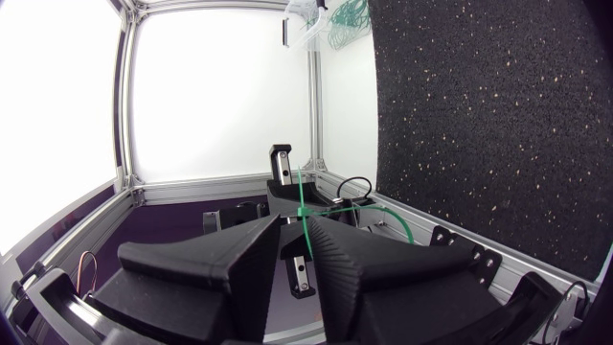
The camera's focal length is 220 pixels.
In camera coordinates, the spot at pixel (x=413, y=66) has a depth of 0.38 meters.
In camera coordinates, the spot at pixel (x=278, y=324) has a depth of 1.17 meters.
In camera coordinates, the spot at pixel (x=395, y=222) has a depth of 0.46 meters.
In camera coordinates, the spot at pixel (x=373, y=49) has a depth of 0.51 meters.
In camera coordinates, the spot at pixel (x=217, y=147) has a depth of 0.77 meters.
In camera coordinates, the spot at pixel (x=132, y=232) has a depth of 2.10 meters.
